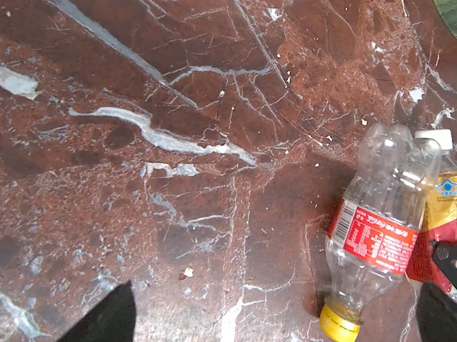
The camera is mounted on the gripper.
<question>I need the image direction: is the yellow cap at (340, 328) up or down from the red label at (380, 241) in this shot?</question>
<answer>down</answer>
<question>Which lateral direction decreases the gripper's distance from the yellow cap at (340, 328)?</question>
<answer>right</answer>
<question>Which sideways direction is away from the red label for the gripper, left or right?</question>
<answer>left</answer>
